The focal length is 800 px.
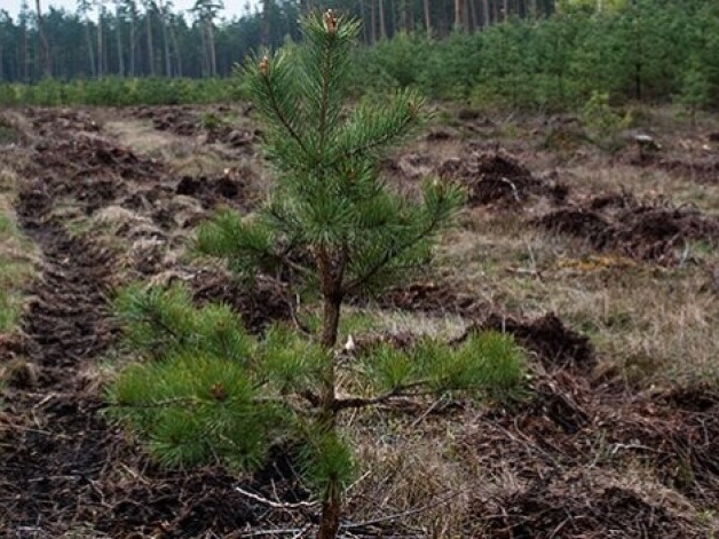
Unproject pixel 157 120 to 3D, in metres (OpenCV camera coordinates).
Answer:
(-5.87, -4.33, 23.25)

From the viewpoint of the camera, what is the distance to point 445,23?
2028 inches

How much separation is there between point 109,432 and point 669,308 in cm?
412

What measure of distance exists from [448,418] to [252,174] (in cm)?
897

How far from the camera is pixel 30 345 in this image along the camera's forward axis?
17.9 feet

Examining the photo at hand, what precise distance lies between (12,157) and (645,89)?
14.4 m

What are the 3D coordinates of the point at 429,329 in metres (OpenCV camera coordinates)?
(0.48, 0.40, 5.42)

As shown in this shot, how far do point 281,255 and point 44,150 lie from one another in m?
14.9

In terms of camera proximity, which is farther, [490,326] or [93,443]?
[490,326]

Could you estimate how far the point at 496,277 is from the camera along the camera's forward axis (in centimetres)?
727

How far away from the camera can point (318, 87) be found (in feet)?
7.48

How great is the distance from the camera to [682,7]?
774 inches

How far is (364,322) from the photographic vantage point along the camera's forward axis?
3.95 m

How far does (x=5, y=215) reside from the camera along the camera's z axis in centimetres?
984

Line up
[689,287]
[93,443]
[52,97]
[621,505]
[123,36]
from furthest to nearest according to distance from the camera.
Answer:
[123,36]
[52,97]
[689,287]
[93,443]
[621,505]

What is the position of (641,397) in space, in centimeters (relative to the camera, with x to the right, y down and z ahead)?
(159, 72, 453)

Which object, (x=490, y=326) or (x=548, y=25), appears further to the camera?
(x=548, y=25)

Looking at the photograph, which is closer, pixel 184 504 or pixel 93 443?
pixel 184 504

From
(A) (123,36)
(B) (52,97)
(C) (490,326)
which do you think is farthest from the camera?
(A) (123,36)

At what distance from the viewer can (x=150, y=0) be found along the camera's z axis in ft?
232

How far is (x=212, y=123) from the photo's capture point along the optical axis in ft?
64.5

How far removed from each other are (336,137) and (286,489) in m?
1.72

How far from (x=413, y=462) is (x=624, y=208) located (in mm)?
6799
